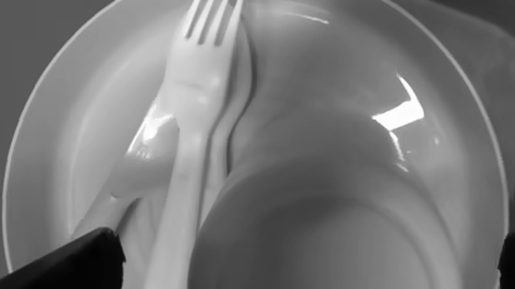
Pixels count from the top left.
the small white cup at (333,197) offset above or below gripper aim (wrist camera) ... 2.2 cm up.
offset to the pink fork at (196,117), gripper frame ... 4.3 cm to the left, 0.3 cm up, 6.4 cm forward.
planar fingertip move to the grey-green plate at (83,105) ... 9.2 cm to the left, 0.3 cm up.
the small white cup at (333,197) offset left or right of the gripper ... 0.5 cm to the right.
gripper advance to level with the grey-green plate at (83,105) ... 7.5 cm.
